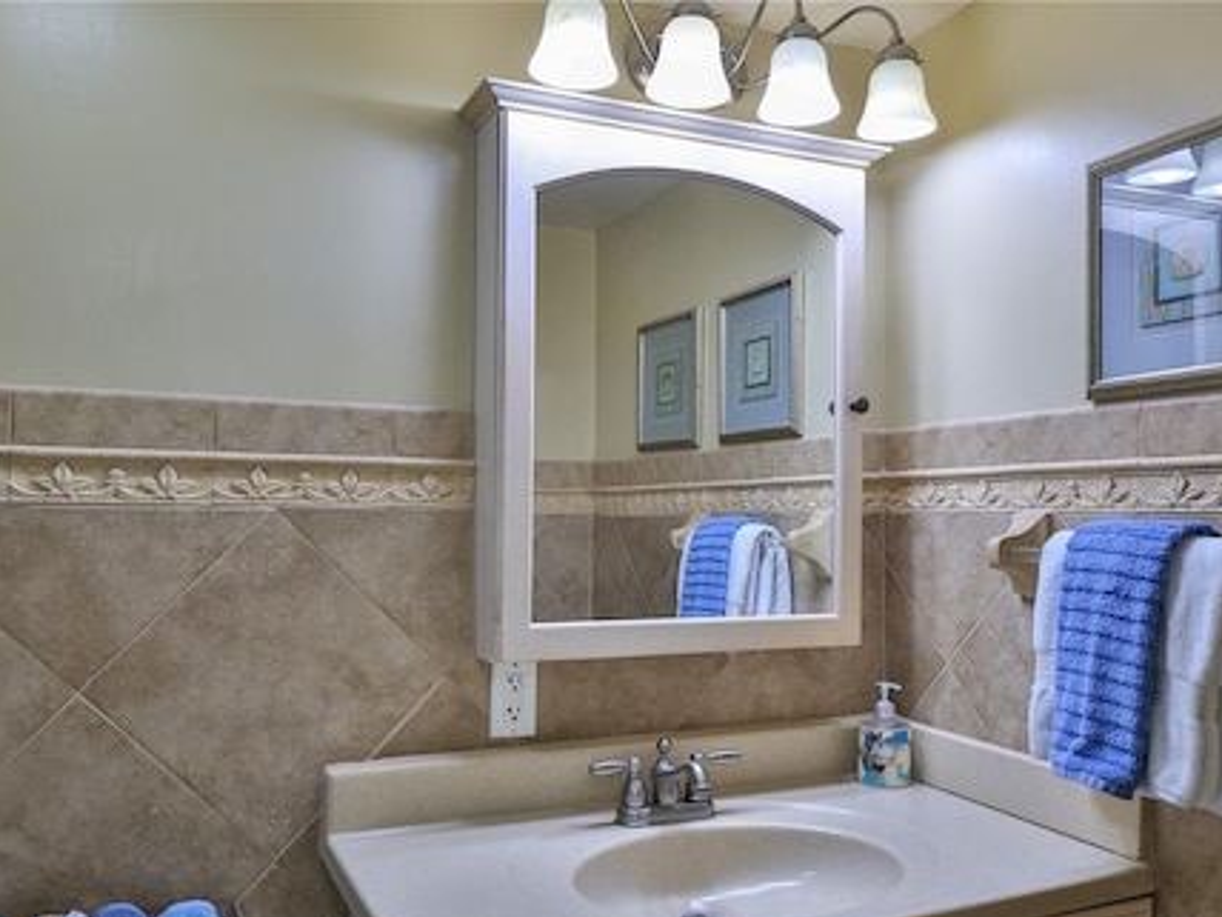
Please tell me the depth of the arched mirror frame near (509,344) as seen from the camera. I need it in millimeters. Approximately 1779 millimeters.
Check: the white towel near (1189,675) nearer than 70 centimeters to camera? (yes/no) No.
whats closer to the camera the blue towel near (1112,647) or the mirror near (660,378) The blue towel.
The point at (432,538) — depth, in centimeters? Approximately 184.0 centimeters.
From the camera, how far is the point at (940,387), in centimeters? Approximately 205.9 centimeters.
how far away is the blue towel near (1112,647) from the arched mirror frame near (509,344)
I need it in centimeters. Approximately 88.9 centimeters.
